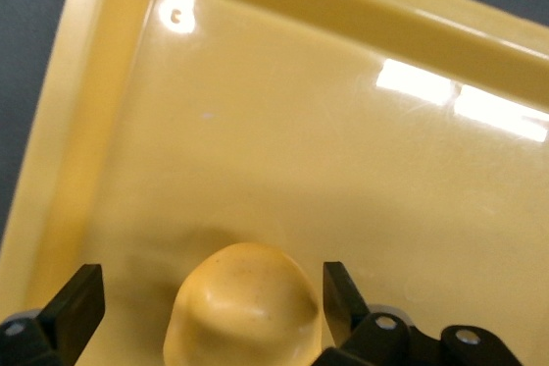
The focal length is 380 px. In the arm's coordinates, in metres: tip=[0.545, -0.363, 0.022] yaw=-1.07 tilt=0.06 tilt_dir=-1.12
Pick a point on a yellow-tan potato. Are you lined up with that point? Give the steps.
Yellow-tan potato: pixel (245, 307)
Where the gripper would land: (214, 288)
Error right in the picture ≈ 0.013 m
Error up in the picture ≈ -0.004 m
Picture right, in the arm's axes = (cos(yaw), sin(yaw)) = (cos(-1.07), sin(-1.07)) = (0.480, -0.877)
Picture up, in the arm's axes = (-sin(yaw), cos(yaw)) = (0.877, 0.480)
Move = error right × picture right + error up × picture up = 0.013 × (0.480, -0.877) + (-0.004) × (0.877, 0.480) = (0.003, -0.013) m
Target = tip + move = (0.545, -0.363) + (0.003, -0.013) = (0.548, -0.376) m
Distance to move = √(0.003² + (-0.013)²) = 0.013 m
Lined up (within 0.02 m)? 0.013 < 0.02, so yes
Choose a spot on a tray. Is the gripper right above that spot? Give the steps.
Tray: pixel (314, 122)
Where the gripper would land: (214, 288)
Error right in the picture ≈ 0.050 m
Error up in the picture ≈ 0.071 m
Picture right, in the arm's axes = (cos(yaw), sin(yaw)) = (cos(-1.07), sin(-1.07)) = (0.480, -0.877)
Picture up, in the arm's axes = (-sin(yaw), cos(yaw)) = (0.877, 0.480)
Move = error right × picture right + error up × picture up = 0.050 × (0.480, -0.877) + 0.071 × (0.877, 0.480) = (0.086, -0.010) m
Target = tip + move = (0.545, -0.363) + (0.086, -0.010) = (0.631, -0.373) m
Distance to move = √(0.086² + (-0.010)²) = 0.087 m
Lined up (within 0.02 m)? 0.087 ≥ 0.02, so no
